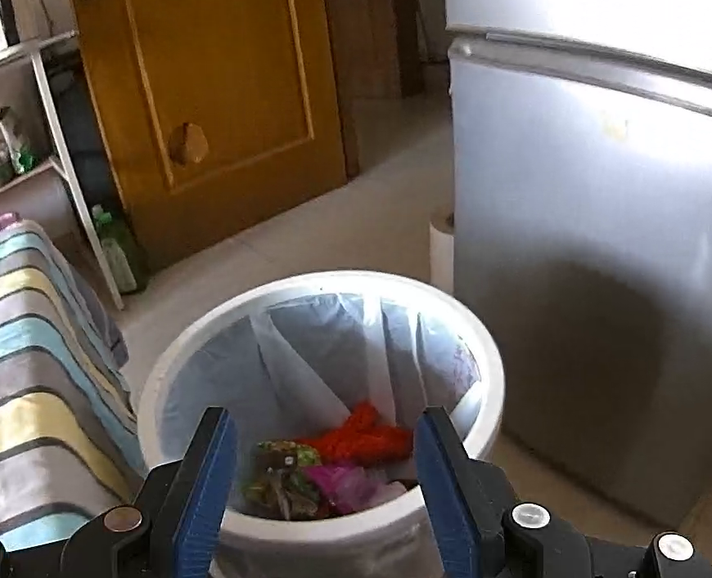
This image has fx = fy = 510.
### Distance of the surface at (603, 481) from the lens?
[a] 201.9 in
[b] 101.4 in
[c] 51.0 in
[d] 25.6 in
d

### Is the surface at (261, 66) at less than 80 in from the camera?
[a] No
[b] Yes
b

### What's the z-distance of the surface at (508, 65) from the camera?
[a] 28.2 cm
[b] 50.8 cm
b

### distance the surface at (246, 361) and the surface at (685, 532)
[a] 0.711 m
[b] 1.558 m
a

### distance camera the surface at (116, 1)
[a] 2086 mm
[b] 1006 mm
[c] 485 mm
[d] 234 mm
b

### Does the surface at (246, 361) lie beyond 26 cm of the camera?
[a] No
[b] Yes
b

